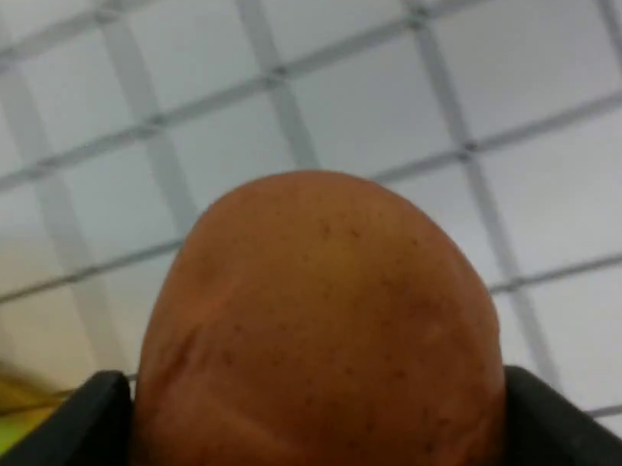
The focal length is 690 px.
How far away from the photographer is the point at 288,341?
0.293ft

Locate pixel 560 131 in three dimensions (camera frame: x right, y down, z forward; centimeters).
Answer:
(7.0, -2.9, 20.0)

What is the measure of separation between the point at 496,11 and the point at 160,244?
0.431 ft

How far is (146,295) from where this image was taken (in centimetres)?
24.4

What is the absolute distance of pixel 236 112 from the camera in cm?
22.8

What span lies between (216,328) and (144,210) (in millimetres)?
157

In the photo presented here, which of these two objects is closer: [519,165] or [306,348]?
[306,348]

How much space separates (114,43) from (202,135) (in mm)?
46

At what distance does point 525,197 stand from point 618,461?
128 mm

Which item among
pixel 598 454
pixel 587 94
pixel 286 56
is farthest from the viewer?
pixel 286 56

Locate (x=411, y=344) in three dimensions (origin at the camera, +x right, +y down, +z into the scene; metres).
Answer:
(0.014, 0.015, 0.094)

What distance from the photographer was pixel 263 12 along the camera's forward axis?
0.726 feet

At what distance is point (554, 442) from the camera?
9.0 cm

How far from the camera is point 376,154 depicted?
216mm

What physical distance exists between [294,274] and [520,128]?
0.130 meters

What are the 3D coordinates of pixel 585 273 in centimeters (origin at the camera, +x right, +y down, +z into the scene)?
(7.8, 1.2, 20.2)

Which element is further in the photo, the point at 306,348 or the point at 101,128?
the point at 101,128

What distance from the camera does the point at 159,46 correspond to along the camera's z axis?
0.766 ft

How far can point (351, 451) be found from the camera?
8.7cm

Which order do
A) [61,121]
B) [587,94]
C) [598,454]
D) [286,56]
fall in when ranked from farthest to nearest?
[61,121]
[286,56]
[587,94]
[598,454]

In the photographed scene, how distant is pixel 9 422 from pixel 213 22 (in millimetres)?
154

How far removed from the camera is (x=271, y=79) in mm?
223

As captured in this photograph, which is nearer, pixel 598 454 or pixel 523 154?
pixel 598 454
